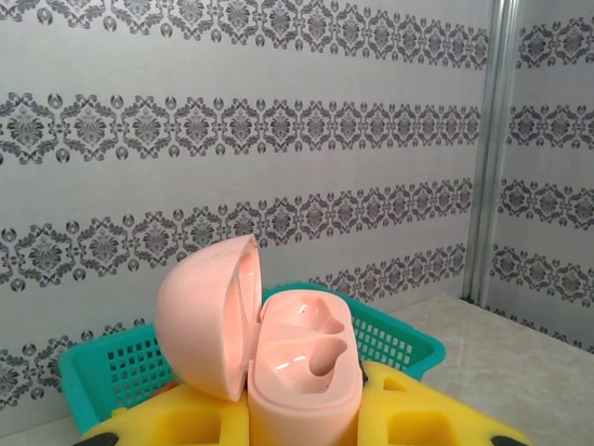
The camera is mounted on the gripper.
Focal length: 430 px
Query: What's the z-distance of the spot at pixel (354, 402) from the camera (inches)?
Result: 2.7
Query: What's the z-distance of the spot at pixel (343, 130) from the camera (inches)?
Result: 25.6
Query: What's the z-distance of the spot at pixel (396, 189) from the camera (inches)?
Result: 29.0
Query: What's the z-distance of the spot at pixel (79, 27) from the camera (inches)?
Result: 17.4
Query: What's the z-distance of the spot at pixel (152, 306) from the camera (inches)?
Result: 21.2
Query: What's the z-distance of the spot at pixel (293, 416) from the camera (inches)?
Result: 2.6
